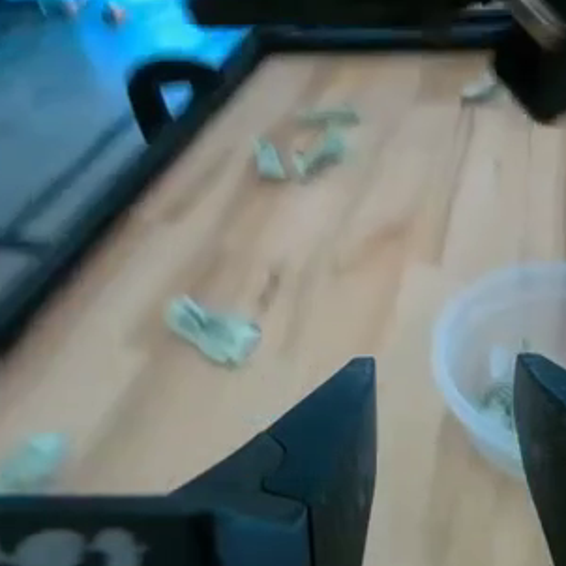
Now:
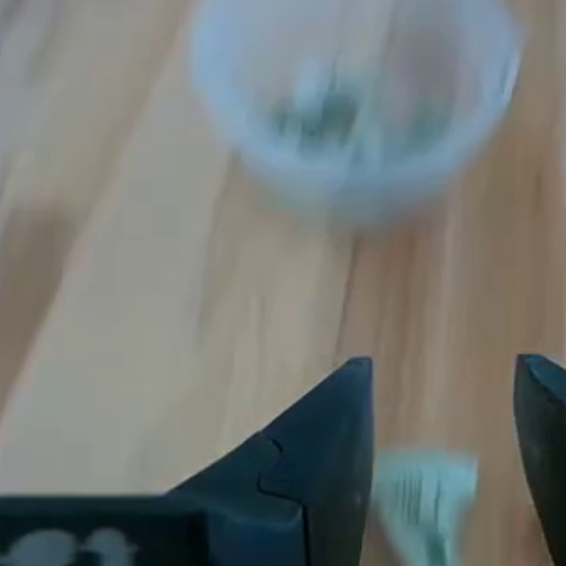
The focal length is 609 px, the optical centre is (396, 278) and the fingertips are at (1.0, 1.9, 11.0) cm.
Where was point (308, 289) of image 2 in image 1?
[518, 543]
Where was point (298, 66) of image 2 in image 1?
[491, 348]
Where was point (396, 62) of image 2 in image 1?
out of view
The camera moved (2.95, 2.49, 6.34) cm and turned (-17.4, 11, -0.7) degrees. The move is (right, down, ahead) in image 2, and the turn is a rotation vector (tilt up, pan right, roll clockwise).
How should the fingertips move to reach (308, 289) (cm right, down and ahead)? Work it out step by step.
In image 1: (518, 543)
Lens distortion: small
Without the rotation = (518, 543) rotated by (17.4, -11, 0.7) degrees = (392, 341)
Disparity in x = 392 - 308 = 84 px
Pixels from centre = 392 - 396 = -4 px
Depth = (focal length * move right - pixels from centre * move ahead) / disparity = (609 * 2.95 - (-4) * 6.34) / 84 = (1796.55 - (-25.36)) / 84 = 1821.91 / 84 = 21.7 cm
Right of the camera = (x - centre x) * depth / focal length = (308 - 396) * 21.7 / 609 = -3.1 cm
Down from the camera = (y - centre y) * depth / focal length = (289 - 278) * 21.7 / 609 = 0.4 cm
Offset = (right, down, depth) - fingertips = (-3.1, 0.4, 21.7) - (1.0, 1.9, 11.0) = (-4.1, -1.5, 10.7) cm
Between the fingers? no
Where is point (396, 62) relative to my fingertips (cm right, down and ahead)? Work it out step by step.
In image 1: out of view, so can't triangulate
Depth by eye: about 27.1 cm
Right of the camera = (x - centre x) * depth / focal length = (396 - 396) * 27.1 / 609 = 0.0 cm
Down from the camera = (y - centre y) * depth / focal length = (62 - 278) * 27.1 / 609 = -9.6 cm
Offset = (right, down, depth) - fingertips = (0.0, -9.6, 27.1) - (1.0, 1.9, 11.0) = (-1.0, -11.5, 16.1) cm
Between the fingers? no
